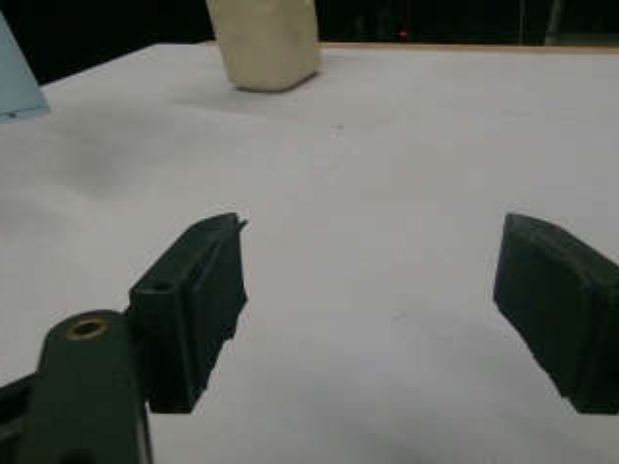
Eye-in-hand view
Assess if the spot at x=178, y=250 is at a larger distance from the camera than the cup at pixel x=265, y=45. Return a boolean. False
